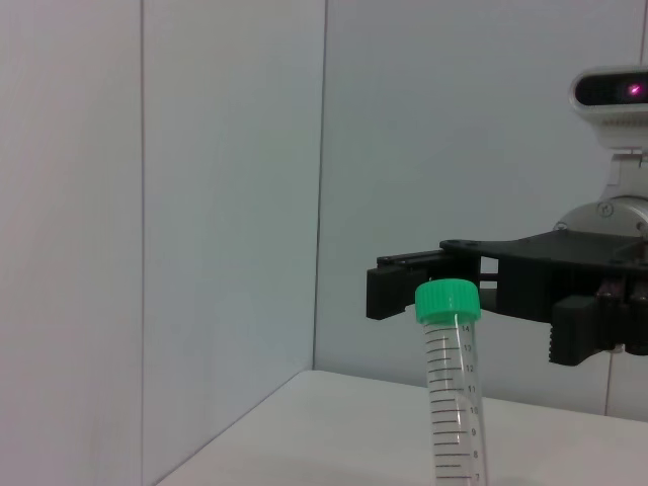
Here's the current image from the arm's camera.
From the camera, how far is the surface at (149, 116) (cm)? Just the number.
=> 48.5
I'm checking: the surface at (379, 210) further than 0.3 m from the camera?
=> Yes.
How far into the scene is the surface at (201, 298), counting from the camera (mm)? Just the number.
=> 585
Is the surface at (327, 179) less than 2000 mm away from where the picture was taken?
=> Yes.
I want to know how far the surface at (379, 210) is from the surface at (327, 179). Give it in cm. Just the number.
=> 8.4
